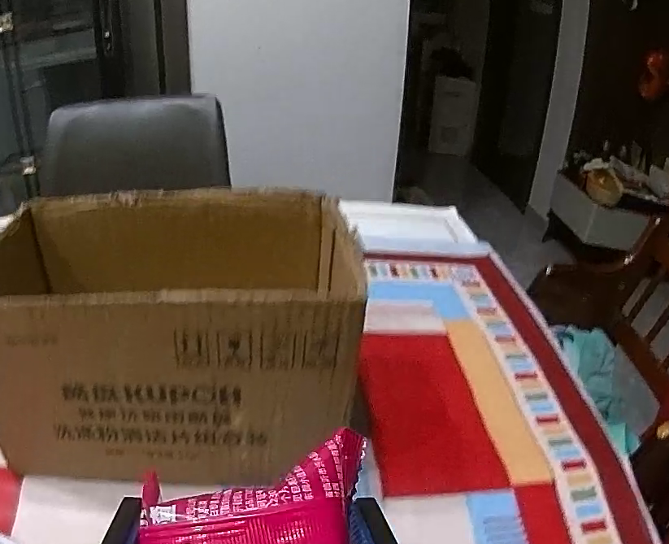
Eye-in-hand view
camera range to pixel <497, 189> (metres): 3.2
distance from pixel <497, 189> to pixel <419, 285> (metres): 2.9
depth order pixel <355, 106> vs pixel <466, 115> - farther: pixel <466, 115>
